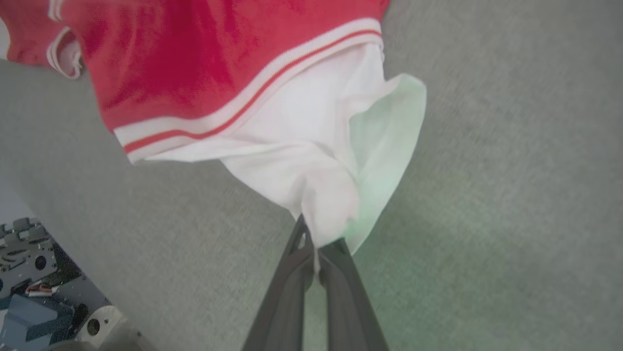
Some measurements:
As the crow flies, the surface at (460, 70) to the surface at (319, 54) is 8.9 cm.
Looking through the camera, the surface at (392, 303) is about 13.3 cm away.
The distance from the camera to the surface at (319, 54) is 13.2 cm.
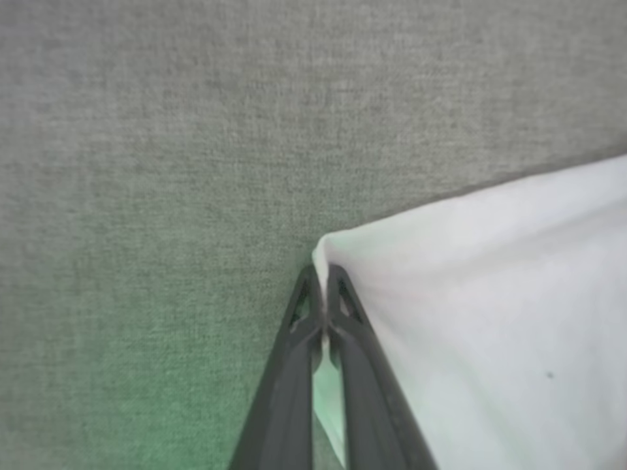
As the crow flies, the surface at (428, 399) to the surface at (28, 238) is 13.1 cm.
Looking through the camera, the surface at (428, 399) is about 10.0 cm away.
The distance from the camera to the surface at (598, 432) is 10.5 cm.
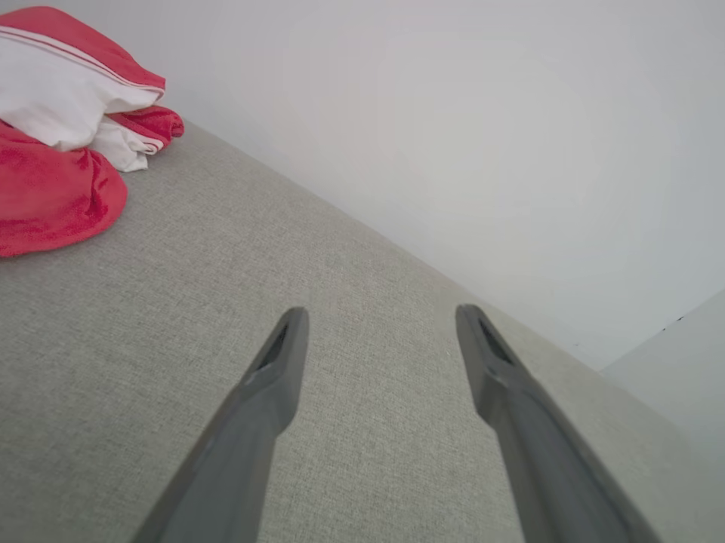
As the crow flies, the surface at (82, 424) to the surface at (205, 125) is 49.5 cm.
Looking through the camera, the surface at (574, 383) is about 43.7 cm away.
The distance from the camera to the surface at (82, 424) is 17.2 cm.
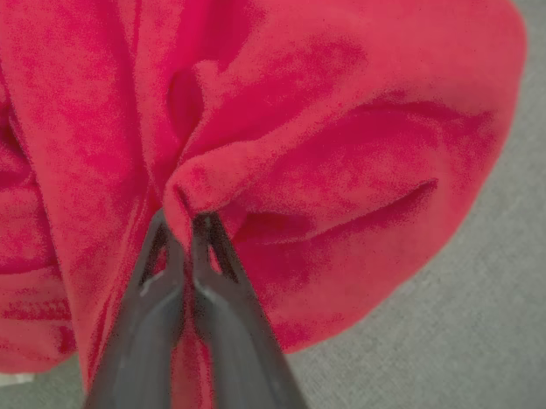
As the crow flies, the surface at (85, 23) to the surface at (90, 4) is 0.7 cm.
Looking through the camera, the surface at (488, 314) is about 22.6 cm away.
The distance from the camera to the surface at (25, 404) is 15.4 cm.
